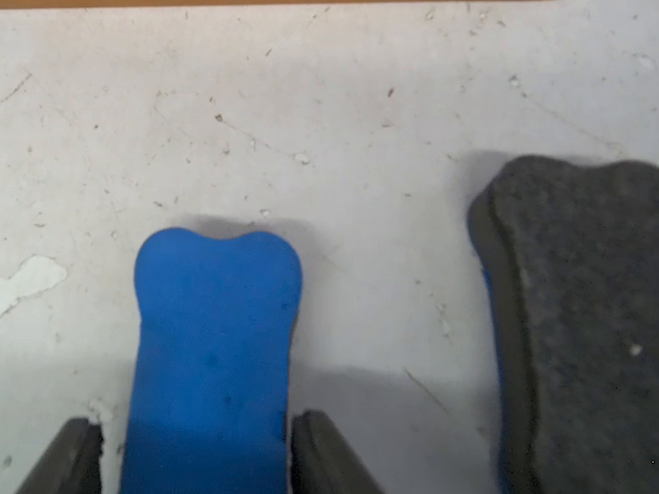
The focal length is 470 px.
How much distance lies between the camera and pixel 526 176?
12.5cm

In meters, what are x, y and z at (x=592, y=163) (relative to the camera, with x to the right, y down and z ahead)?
(0.067, -0.023, 0.152)

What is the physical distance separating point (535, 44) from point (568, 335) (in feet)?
0.290

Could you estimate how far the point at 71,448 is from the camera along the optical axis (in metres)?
0.080

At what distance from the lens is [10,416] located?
108 mm

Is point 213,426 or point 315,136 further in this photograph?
point 315,136

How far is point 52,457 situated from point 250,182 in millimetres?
82

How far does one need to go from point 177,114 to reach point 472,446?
0.359 feet

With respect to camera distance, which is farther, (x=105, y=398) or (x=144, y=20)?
(x=144, y=20)

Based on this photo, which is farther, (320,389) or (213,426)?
(320,389)

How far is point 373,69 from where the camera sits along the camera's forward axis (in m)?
0.152

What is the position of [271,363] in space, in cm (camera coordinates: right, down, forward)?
(-1.4, 2.3, 10.8)

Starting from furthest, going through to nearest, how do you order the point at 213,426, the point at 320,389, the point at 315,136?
the point at 315,136
the point at 320,389
the point at 213,426

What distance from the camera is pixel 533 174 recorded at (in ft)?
0.410

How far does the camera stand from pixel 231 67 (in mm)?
146

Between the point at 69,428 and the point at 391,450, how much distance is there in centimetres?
7.1

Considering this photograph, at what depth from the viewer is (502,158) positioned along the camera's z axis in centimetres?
14.9

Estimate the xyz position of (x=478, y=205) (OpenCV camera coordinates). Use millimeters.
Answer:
(35, -11, 133)

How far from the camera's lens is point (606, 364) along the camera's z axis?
0.115 m

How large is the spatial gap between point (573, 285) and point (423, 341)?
3.3cm

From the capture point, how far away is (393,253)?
136 mm

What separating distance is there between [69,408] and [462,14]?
0.160m

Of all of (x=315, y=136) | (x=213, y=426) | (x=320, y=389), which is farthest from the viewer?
(x=315, y=136)
